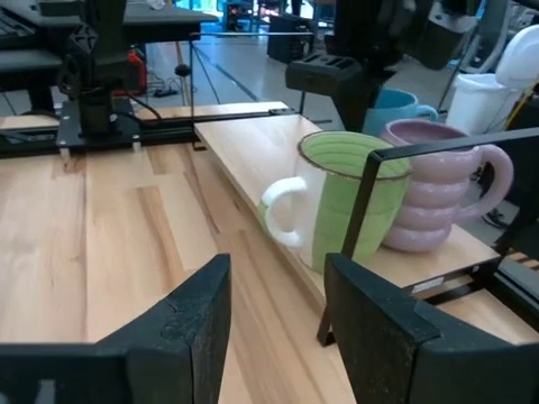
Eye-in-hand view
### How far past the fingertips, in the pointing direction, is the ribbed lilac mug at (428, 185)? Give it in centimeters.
approximately 19.0 cm

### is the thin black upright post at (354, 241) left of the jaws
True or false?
false

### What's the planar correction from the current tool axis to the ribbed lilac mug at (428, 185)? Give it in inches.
5.5 in to the right / 1.4 in down

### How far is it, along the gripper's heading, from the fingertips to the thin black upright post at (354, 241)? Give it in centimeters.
approximately 12.2 cm

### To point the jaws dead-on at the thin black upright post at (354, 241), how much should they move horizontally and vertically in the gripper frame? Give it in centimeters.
6.0 cm to the right / 5.3 cm down

